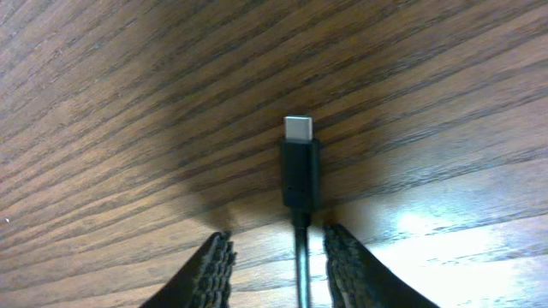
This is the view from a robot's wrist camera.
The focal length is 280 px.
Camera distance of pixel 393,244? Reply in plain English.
That's 9 centimetres.

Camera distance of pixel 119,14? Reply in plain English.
That's 9 centimetres.

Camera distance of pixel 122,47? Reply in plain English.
That's 9 centimetres.

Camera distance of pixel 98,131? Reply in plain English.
That's 10 centimetres.

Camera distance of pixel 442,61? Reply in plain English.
That's 7 centimetres.

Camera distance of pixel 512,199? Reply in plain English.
That's 8 centimetres.

